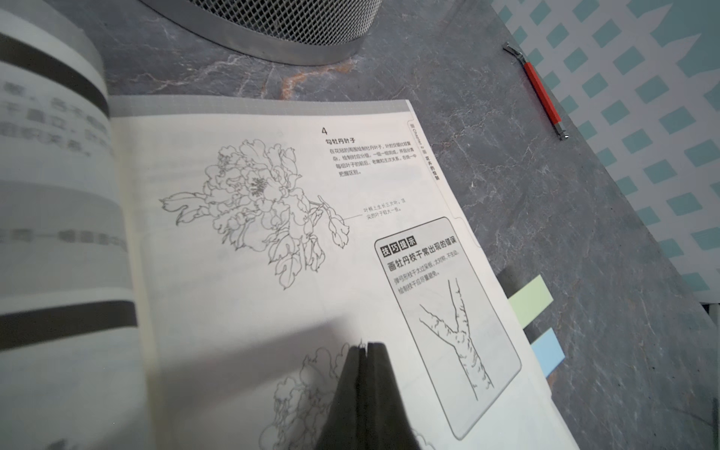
Query: Which is closer: point (168,171), point (455,169)?
Result: Point (168,171).
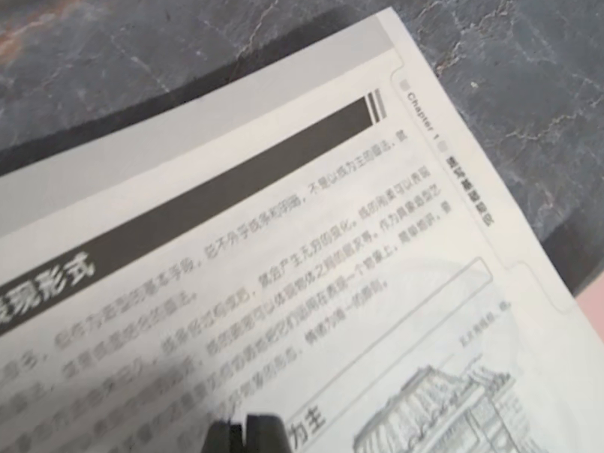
Query: Which is closer: point (113,444), point (348,142)?
Result: Point (113,444).
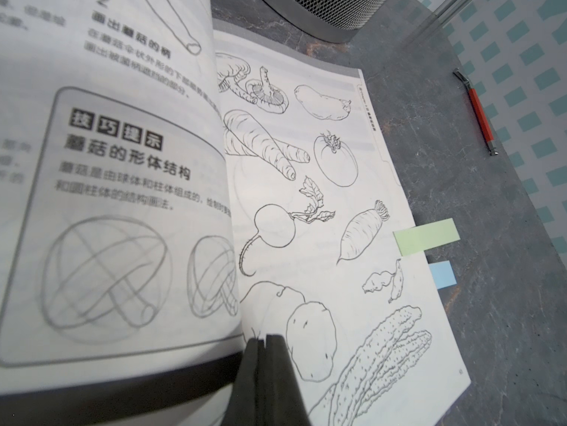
Query: Which is closer: point (208,272), point (467,376)?
Result: Point (208,272).
